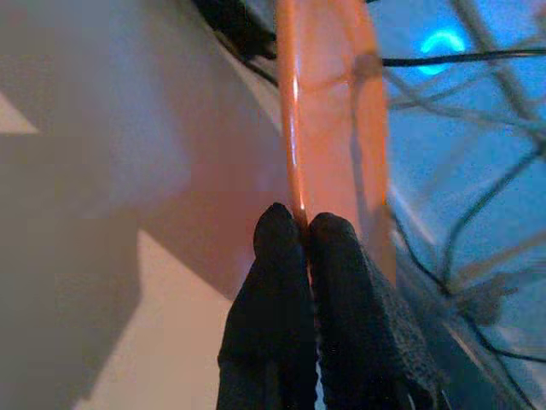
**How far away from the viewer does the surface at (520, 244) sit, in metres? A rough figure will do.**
0.44 m

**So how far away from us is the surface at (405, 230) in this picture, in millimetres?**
447 mm

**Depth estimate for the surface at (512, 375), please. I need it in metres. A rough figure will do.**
0.52 m

